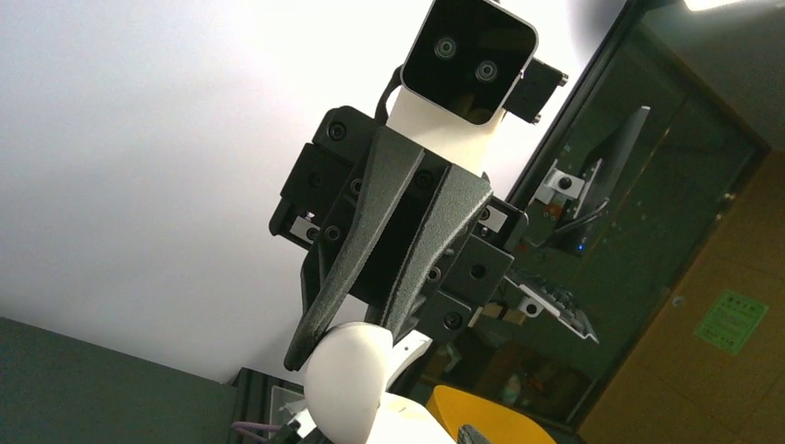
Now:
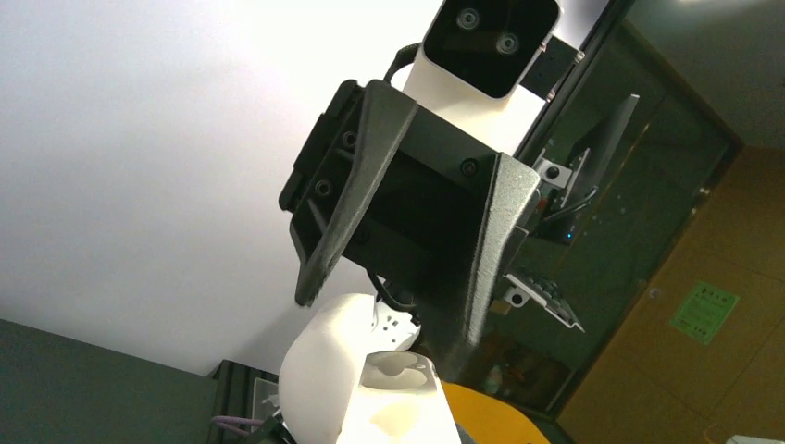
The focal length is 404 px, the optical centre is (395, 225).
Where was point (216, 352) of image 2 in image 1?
[233, 359]
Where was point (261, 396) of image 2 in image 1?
[278, 403]
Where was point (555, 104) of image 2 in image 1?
[570, 111]
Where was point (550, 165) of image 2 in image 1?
[562, 175]
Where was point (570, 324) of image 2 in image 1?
[584, 335]
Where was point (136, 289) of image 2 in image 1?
[160, 298]
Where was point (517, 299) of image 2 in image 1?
[532, 309]
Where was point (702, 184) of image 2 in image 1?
[726, 189]
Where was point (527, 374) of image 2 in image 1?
[546, 383]
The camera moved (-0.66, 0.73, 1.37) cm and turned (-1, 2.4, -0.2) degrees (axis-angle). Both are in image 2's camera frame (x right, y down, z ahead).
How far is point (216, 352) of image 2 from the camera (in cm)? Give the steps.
Match in image 1: (233, 359)
Lens distortion: small
Without the rotation = (233, 359) rotated by (1, -2.4, 0.2) degrees = (214, 353)
Shift in x = 214 - 216 = -2 px, too small to triangulate
Estimated depth ~ 66.1 cm
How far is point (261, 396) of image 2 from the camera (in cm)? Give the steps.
Match in image 1: (278, 403)
Lens distortion: small
Without the rotation = (278, 403) rotated by (1, -2.4, 0.2) degrees = (260, 396)
Shift in x = 260 - 261 = -1 px, too small to triangulate
Estimated depth ~ 65.3 cm
